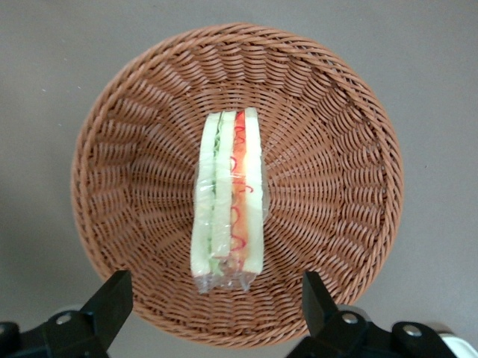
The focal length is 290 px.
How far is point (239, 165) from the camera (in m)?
0.210
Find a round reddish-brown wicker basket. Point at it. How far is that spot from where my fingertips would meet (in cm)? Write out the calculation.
Where the fingertips would meet: pixel (219, 275), depth: about 16.3 cm
Round reddish-brown wicker basket: pixel (332, 159), depth: about 29.0 cm
Forward = object depth - fingertip depth = 29.0 - 16.3 = 12.7 cm
Right of the fingertips: about 10.4 cm
Down from the fingertips: about -7.5 cm
Total distance = sqrt(forward^2 + right^2 + down^2) = sqrt(12.7^2 + 10.4^2 + (-7.5)^2) = 18.0 cm
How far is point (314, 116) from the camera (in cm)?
28.4
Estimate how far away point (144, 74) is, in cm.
23.8
